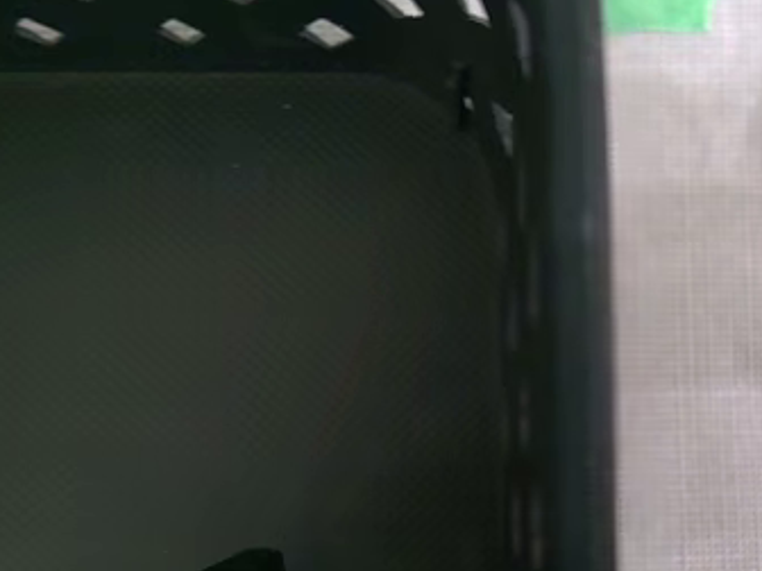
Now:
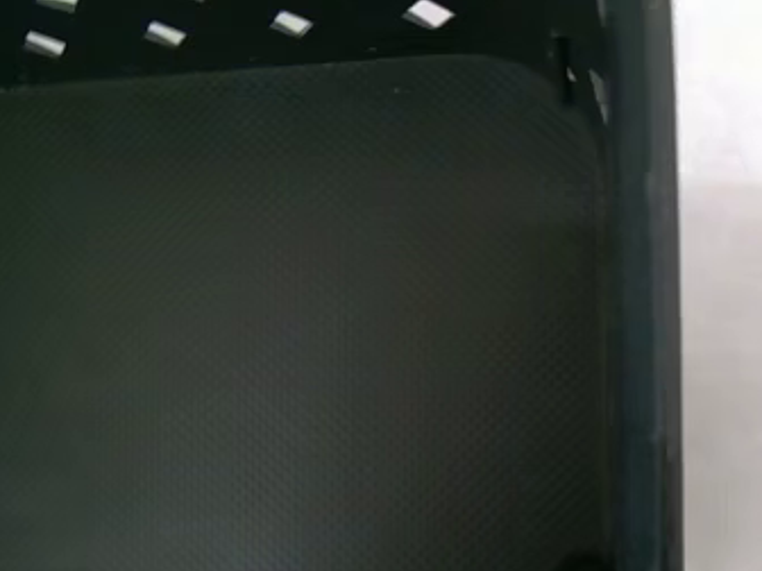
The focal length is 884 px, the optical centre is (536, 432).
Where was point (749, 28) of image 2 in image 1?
out of view
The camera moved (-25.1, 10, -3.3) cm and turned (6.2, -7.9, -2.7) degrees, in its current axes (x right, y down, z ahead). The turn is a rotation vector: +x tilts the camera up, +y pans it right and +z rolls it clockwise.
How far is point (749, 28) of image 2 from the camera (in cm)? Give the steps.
Match in image 1: out of view, so can't triangulate
Estimated depth ≈ 17.5 cm
